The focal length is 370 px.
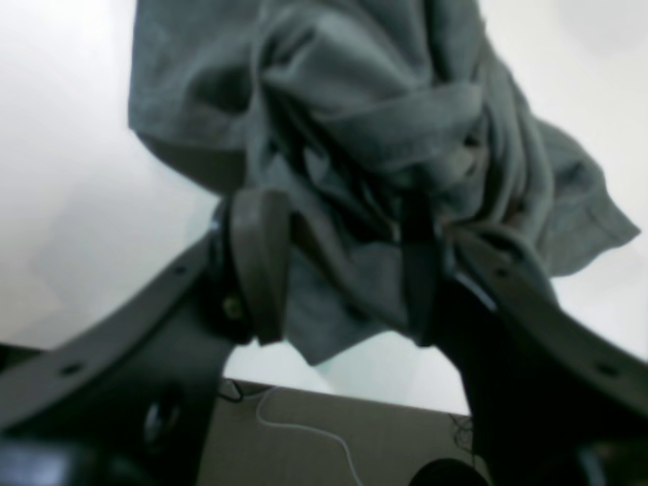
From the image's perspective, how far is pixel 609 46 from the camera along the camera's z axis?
0.702ft

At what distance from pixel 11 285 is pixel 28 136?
7.5 cm

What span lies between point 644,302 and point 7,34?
37.4 centimetres

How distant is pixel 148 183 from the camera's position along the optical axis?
0.193 meters

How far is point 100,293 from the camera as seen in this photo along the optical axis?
18.8cm

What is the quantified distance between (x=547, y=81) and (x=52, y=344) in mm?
301

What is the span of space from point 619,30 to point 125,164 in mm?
297

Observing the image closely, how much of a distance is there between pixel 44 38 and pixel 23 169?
7.0 centimetres

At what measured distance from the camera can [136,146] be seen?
0.635 ft

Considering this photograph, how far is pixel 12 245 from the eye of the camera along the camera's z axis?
188 mm

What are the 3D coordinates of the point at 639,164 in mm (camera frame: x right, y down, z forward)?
(187, -47, 208)

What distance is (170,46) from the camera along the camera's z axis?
7.32 inches

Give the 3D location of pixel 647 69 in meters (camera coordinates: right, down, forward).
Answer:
(0.198, -0.106, 0.214)

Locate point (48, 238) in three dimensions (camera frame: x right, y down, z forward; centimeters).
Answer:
(-13.5, -0.2, 18.9)

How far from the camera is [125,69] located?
19.7 cm

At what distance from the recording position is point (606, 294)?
0.200 metres

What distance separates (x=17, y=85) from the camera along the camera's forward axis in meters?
0.194

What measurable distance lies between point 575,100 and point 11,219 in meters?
0.310
